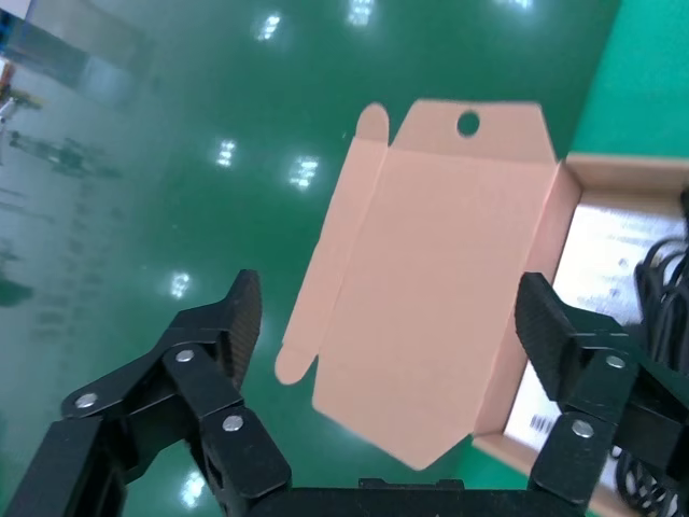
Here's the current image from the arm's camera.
Prompt: Which one is closer to the lens, the lid near 445,269 or the surface at 320,123, in this image?
Response: the lid near 445,269

Prompt: What's the camera's distance to the surface at 589,282?
Response: 14.2 in

Prompt: I'd like the distance from the camera to the surface at 135,267.
Response: 35.1 in

Prompt: ok so the surface at 323,55 and the surface at 425,399, which one is further away from the camera in this shot
Response: the surface at 323,55

Prompt: which is deeper the surface at 494,255 or the surface at 335,447
Response: the surface at 335,447

Prompt: Tell me the distance between the lid near 445,269 and the surface at 135,267.
Response: 26.1 in

Prompt: So how far is the surface at 425,399 from the surface at 335,447?
Response: 5.0 in

